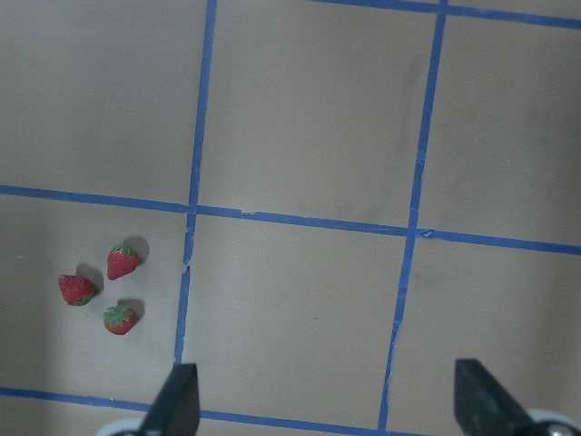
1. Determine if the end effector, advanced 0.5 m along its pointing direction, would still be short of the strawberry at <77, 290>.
no
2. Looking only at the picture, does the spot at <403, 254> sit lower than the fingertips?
no
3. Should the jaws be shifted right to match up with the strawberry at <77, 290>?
no
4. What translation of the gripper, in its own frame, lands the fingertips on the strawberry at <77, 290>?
left: 0.243 m, down: 0.047 m, forward: 0.282 m
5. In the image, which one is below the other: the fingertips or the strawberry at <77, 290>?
the fingertips
